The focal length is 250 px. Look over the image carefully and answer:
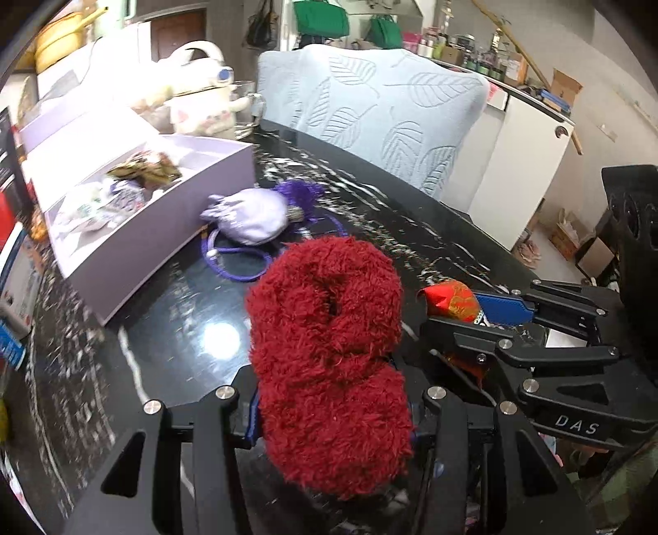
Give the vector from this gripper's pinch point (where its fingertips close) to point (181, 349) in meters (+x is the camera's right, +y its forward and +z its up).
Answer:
(-0.100, 0.016, -0.014)

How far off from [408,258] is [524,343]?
0.469 ft

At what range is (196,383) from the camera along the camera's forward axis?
0.134 m

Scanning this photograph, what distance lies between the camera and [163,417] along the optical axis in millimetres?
60

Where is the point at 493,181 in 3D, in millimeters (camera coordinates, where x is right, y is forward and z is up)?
(983, 1184, 578)

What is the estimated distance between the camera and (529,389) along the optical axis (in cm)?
6.3

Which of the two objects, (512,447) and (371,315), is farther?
(371,315)

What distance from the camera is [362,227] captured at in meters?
0.242

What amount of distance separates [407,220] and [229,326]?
0.205 meters

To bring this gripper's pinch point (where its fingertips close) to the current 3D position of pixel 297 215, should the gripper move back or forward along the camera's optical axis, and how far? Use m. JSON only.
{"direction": "forward", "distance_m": 0.095}

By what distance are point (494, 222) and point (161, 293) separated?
168.5 cm

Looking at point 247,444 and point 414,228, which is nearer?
point 247,444

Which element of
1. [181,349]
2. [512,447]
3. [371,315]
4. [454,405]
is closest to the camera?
[512,447]

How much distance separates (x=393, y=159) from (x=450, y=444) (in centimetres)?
47.1

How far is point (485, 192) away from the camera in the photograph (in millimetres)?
1257

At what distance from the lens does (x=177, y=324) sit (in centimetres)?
15.9

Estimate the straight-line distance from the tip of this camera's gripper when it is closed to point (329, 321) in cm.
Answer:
4.7

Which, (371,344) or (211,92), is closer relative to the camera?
(371,344)

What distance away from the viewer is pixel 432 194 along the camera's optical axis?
0.413m

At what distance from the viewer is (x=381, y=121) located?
420 mm

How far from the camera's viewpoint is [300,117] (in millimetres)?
518

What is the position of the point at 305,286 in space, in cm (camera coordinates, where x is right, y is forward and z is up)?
(-0.8, 9.2, -0.3)

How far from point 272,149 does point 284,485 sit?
1.374 ft

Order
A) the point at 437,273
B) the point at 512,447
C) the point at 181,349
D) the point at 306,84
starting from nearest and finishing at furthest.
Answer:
the point at 512,447
the point at 181,349
the point at 437,273
the point at 306,84

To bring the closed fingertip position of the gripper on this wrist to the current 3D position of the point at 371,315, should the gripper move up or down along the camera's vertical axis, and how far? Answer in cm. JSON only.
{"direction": "up", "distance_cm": 2.2}

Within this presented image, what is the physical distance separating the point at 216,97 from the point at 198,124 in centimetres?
4.7

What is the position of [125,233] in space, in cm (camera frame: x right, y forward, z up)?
(-15.4, 14.5, 3.5)
